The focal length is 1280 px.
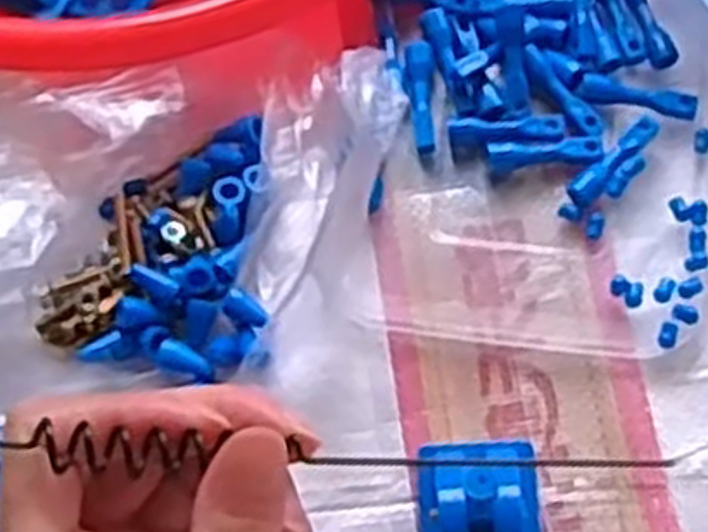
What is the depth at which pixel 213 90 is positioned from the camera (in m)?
0.411

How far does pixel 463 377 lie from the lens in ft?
1.272

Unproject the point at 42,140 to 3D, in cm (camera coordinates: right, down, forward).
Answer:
(-9.7, -3.9, 40.3)

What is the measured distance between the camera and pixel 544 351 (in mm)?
388

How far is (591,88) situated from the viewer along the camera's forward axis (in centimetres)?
41.2

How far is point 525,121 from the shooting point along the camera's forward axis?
0.409 m

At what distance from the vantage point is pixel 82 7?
0.436 metres

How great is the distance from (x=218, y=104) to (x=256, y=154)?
0.070 feet

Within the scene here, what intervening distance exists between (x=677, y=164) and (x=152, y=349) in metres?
0.175

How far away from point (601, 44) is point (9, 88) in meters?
0.190

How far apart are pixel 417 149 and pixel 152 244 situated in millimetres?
89

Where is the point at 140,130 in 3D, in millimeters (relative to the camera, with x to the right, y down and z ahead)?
(-66, -42, 399)

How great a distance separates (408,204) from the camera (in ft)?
1.341

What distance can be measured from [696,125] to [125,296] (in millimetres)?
189

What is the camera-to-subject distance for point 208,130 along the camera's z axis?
1.352 feet

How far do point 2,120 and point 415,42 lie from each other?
0.441 feet

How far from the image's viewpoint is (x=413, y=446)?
1.249 feet

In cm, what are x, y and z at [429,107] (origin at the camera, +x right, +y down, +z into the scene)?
(2.4, -5.1, 41.4)
